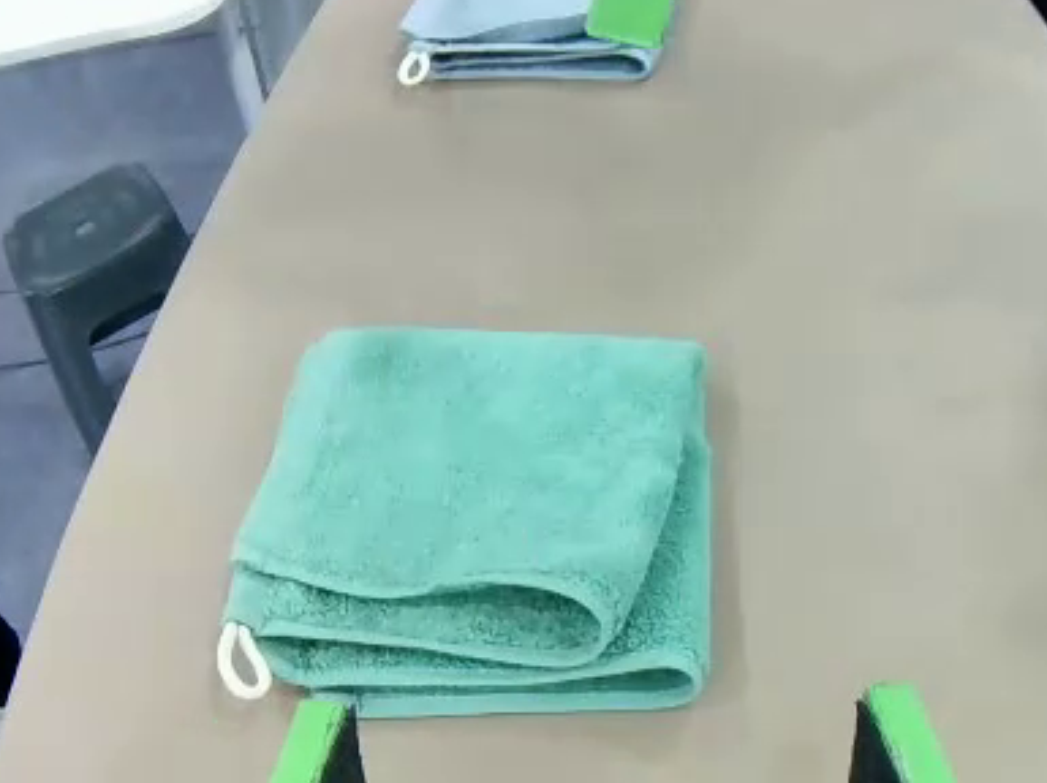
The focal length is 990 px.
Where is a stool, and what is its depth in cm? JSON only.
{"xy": [99, 251], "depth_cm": 129.5}
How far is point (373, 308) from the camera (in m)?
0.499
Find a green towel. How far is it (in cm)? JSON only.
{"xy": [479, 523], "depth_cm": 39.0}
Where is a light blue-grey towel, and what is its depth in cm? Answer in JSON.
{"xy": [504, 12], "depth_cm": 66.0}
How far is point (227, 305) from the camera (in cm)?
50.6
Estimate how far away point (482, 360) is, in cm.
44.0
